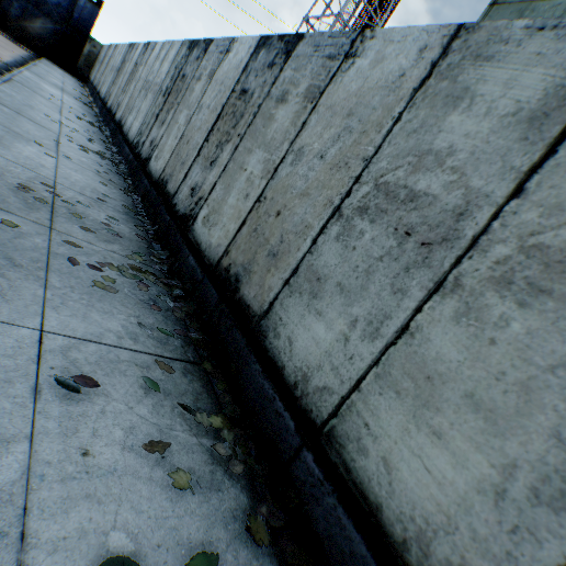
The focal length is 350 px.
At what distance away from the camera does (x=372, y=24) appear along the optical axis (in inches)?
1191

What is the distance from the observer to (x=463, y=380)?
1.82m

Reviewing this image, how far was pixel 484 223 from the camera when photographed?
204cm

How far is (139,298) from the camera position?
12.1 ft

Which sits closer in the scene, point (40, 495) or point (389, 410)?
point (40, 495)

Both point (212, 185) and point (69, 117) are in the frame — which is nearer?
point (212, 185)

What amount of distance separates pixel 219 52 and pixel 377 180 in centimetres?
558

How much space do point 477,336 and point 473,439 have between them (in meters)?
0.52

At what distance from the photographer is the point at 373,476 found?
77.5 inches

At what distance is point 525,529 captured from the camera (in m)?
1.43

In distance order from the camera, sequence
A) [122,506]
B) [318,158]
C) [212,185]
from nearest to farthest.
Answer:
1. [122,506]
2. [318,158]
3. [212,185]

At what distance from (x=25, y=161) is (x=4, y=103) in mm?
3691

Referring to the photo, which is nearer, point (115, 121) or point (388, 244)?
point (388, 244)

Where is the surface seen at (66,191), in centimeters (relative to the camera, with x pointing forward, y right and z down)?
(520, -314, -131)

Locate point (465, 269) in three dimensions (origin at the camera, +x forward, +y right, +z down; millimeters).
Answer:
(2025, 1054, -73)

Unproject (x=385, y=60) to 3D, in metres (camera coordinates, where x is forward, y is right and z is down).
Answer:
(3.20, 0.90, -1.94)

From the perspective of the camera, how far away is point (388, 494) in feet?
6.15

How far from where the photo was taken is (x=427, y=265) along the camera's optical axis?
2.21 m

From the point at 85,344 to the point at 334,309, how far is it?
1862mm

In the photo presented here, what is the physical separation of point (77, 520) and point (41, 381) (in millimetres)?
894

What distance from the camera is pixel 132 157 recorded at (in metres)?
8.99

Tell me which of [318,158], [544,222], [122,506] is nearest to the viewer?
[122,506]

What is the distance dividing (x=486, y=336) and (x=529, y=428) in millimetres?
468
